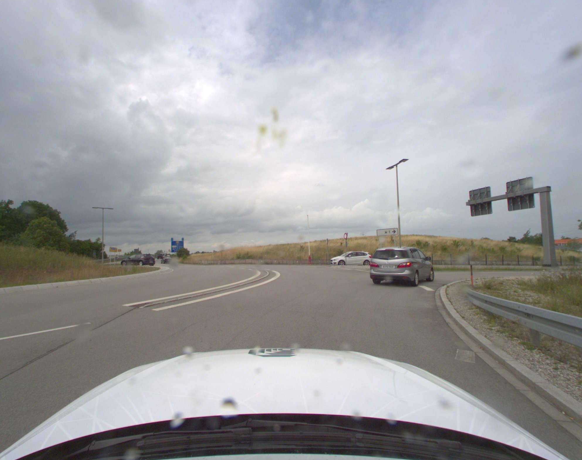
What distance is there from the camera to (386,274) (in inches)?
446

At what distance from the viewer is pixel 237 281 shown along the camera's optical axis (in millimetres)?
13761

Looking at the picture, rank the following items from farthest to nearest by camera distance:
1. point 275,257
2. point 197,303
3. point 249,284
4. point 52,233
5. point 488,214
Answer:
point 52,233
point 275,257
point 488,214
point 249,284
point 197,303

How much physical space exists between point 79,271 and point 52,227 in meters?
41.2

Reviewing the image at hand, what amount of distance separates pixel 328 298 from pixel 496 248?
57.1 m

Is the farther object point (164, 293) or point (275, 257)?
point (275, 257)

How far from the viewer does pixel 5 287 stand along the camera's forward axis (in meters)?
10.9

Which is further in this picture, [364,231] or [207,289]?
[364,231]

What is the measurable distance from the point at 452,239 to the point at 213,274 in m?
58.5

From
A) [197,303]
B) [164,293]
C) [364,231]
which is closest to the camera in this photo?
[197,303]

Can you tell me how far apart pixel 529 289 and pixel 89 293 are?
16.8 metres

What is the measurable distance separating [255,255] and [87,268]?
27037 millimetres

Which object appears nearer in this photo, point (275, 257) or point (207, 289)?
point (207, 289)

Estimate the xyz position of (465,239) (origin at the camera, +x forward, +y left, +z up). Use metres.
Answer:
(62.93, -36.07, -2.03)

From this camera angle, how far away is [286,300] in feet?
27.3

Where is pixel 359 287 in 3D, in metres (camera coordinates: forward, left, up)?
(11.44, -2.63, -2.25)

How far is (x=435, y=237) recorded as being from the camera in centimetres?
6347

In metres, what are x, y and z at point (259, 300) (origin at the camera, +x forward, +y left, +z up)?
(8.45, 0.98, -2.10)

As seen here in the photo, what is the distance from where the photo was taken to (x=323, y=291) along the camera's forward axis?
404 inches

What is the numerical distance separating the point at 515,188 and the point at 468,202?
14.8ft

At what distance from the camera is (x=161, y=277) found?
15739 mm

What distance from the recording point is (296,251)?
146ft

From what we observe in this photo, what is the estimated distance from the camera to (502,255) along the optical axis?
51874 millimetres
